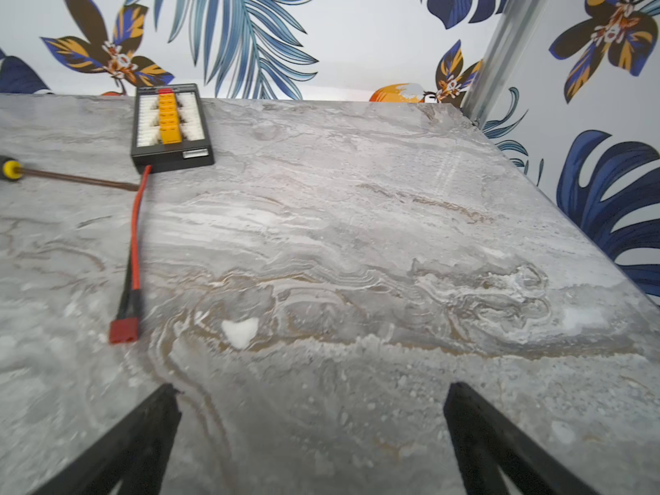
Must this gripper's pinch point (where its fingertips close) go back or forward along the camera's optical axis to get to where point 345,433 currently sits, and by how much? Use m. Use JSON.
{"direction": "forward", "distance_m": 0.043}

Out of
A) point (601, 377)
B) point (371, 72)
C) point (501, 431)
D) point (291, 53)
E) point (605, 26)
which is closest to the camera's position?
point (501, 431)

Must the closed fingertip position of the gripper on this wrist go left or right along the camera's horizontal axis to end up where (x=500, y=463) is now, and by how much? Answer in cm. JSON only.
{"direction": "right", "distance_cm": 4.7}

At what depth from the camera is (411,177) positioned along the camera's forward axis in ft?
0.969

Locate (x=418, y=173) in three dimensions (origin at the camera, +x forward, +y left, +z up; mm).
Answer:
(303, -95, 75)

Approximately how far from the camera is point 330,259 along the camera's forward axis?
210mm

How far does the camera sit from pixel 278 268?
199 mm

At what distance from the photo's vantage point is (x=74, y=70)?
343 mm

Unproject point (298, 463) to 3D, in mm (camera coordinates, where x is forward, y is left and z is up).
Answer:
(129, 15, -92)

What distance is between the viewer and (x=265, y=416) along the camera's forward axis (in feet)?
0.456

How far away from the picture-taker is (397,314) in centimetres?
18.7

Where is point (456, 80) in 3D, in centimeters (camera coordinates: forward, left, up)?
(43.6, -19.5, 24.2)

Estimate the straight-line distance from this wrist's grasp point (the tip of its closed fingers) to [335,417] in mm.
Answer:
57

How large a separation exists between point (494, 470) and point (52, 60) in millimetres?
551

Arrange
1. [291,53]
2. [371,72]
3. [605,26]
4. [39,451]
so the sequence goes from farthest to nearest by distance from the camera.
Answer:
[371,72] > [291,53] > [605,26] > [39,451]

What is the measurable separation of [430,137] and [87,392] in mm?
391

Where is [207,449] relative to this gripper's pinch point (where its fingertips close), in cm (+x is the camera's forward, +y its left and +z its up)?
(3.1, 5.2, -3.8)

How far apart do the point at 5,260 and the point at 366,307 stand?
0.791 feet

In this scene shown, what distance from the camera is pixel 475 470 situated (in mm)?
85

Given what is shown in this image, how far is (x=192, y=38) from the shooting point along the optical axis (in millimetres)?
356

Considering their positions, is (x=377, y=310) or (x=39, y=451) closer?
(x=39, y=451)

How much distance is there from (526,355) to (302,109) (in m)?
0.358

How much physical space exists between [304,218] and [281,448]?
0.154 m

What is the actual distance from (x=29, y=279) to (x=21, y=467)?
0.105m

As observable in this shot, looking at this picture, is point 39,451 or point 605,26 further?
point 605,26

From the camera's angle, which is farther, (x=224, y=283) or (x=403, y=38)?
(x=403, y=38)

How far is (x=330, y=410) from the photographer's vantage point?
14.5 centimetres
